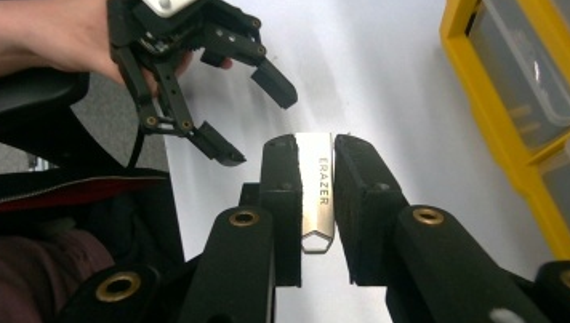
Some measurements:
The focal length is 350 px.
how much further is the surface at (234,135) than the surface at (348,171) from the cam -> 25.1 cm
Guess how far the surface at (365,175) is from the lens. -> 8.4 cm
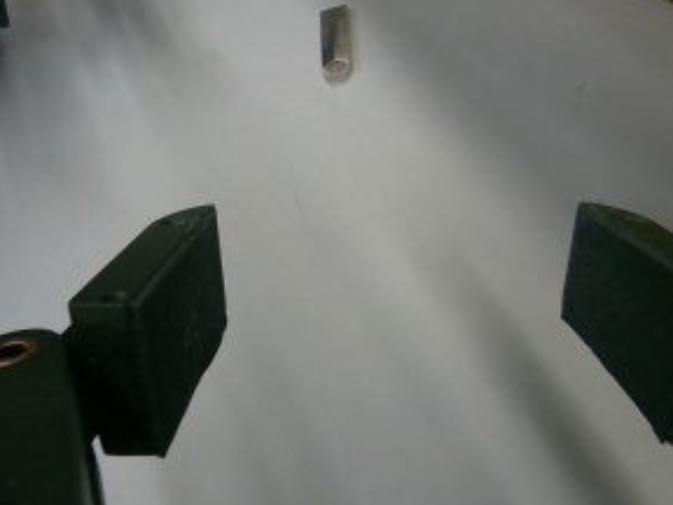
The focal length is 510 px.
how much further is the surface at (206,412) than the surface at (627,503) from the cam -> 4.8 cm
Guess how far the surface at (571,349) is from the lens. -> 13.8 cm
